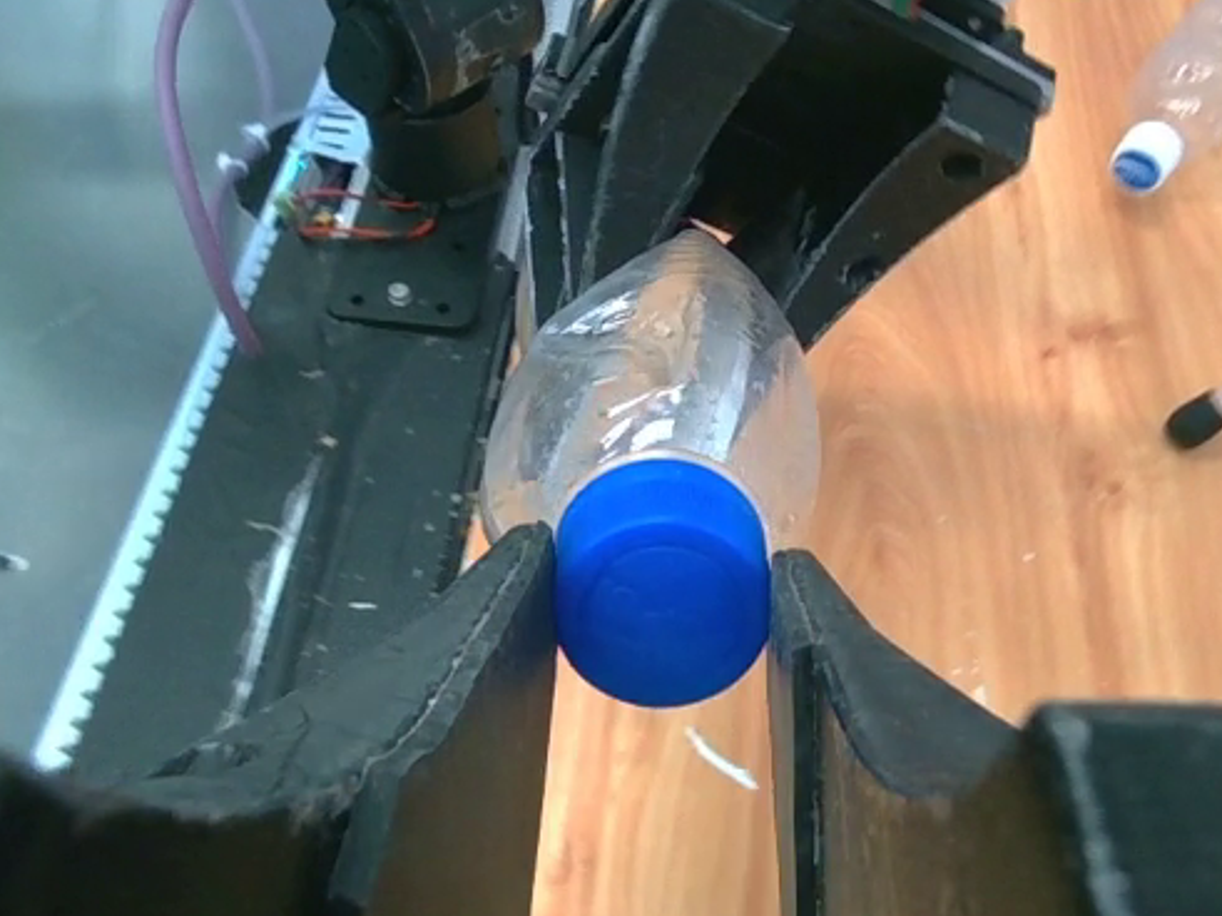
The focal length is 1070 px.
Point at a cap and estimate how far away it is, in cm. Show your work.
Location: (660, 551)
Edges: (663, 459), (663, 705)
Size in pixels = 705 - 459 = 246 px
Real size ≈ 3.3 cm
Depth = focal length × real size / size in pixels = 1070 × 3.3 / 246 = 14.4 cm
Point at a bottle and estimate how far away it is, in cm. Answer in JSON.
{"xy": [1210, 73], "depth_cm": 57.4}
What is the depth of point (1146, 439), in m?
0.50
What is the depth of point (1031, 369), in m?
0.52
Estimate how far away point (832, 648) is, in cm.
10.2
